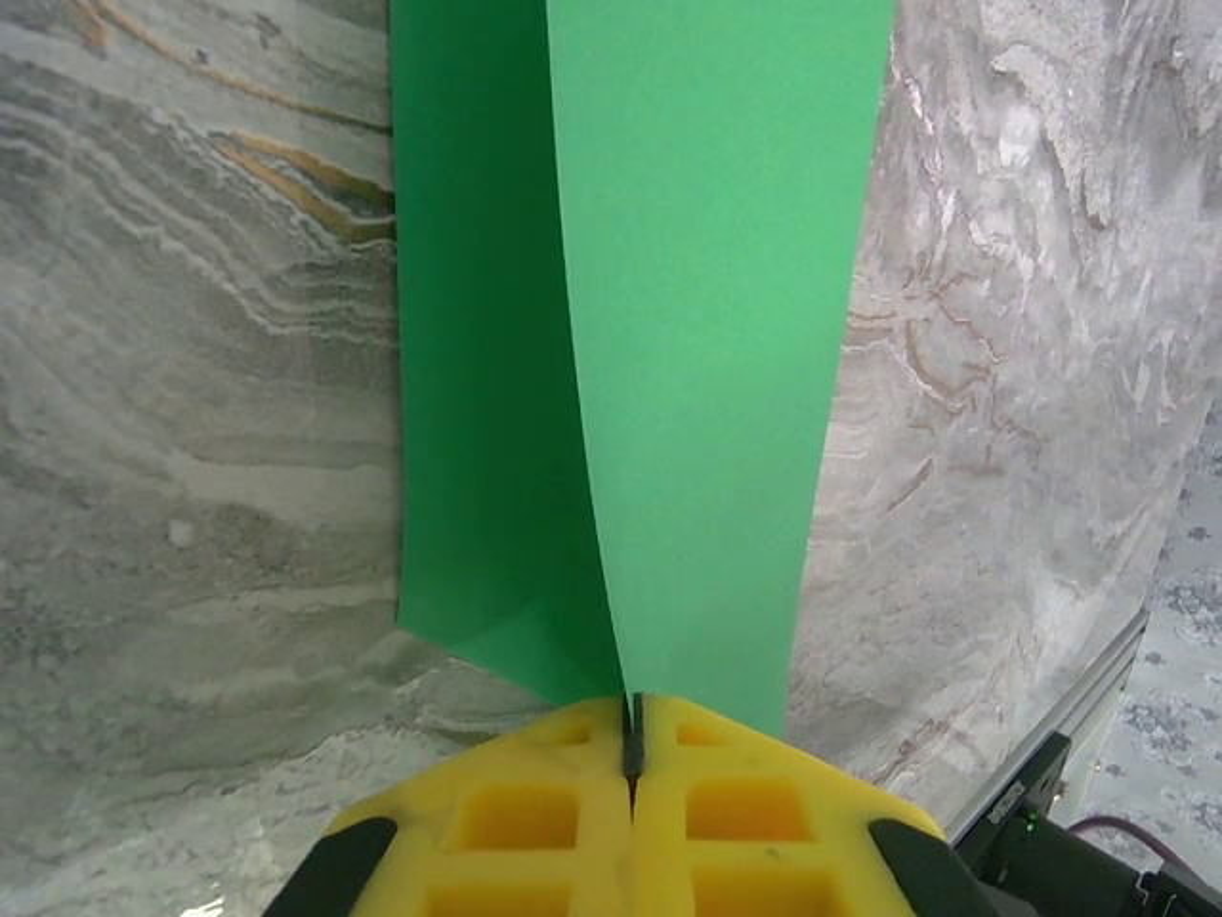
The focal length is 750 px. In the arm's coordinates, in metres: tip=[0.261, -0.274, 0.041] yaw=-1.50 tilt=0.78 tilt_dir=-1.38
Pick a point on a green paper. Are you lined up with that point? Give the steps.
Green paper: pixel (503, 577)
Spot straight below the gripper: (537, 674)
Gap right in the picture ~ -0.002 m
Gap up in the picture ~ 0.014 m
Picture right, in the arm's axes = (cos(yaw), sin(yaw)) = (cos(-1.50), sin(-1.50)) = (0.071, -0.997)
Picture up, in the arm's axes = (-sin(yaw), cos(yaw)) = (0.997, 0.071)
Move = gap right * picture right + gap up * picture up = -0.002 * (0.071, -0.997) + 0.014 * (0.997, 0.071) = (0.014, 0.003) m
New position = tip + move = (0.261, -0.274) + (0.014, 0.003) = (0.275, -0.271) m
Length of the move = sqrt(0.014**2 + 0.003**2) = 0.014 m
Lined up (within 0.02 m)? 0.014 < 0.02, so yes
